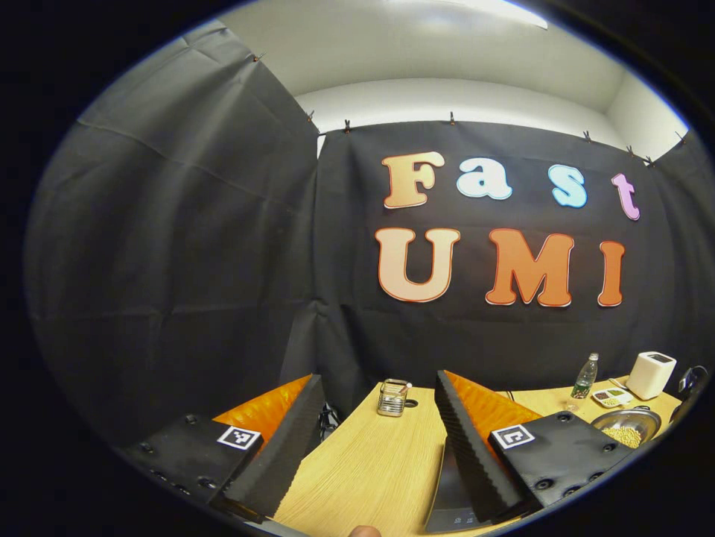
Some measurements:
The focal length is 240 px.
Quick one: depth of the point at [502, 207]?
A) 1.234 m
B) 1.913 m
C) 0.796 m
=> C)
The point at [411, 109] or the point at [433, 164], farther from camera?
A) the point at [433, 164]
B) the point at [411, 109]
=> B)
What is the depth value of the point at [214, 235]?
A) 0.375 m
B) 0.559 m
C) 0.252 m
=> B)
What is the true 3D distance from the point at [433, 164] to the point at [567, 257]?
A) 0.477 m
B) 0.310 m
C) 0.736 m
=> C)
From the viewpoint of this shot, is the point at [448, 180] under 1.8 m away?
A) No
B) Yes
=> B)
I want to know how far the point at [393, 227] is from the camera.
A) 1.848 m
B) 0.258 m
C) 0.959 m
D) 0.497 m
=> C)
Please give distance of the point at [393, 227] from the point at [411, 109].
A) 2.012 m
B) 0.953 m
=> B)
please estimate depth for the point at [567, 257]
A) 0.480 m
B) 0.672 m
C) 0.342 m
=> B)
